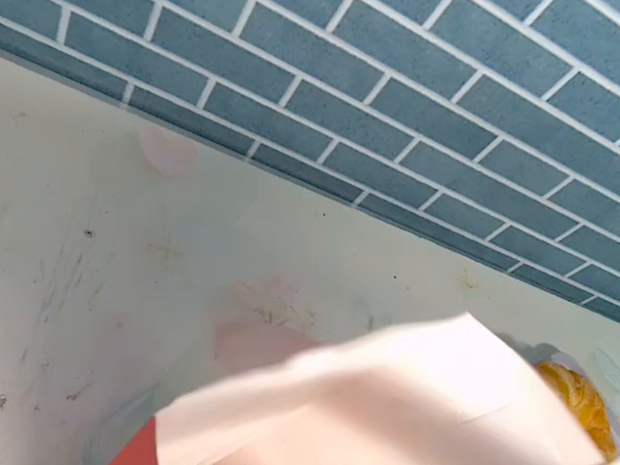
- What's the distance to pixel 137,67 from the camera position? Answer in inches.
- About 20.5 in.
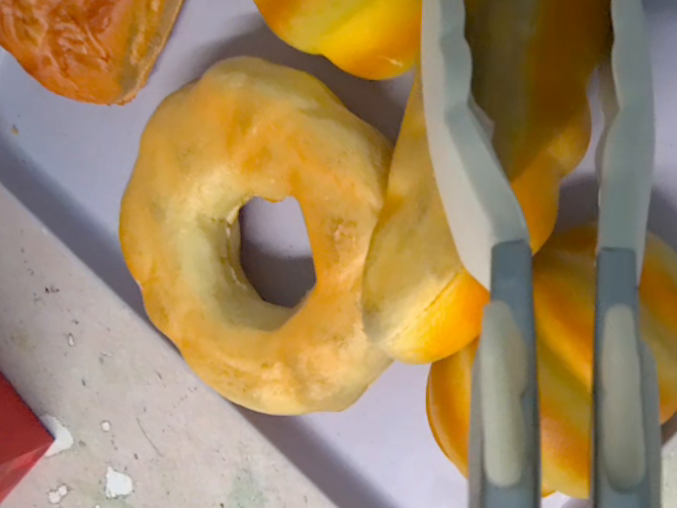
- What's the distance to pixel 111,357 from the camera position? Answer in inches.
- About 12.3 in.
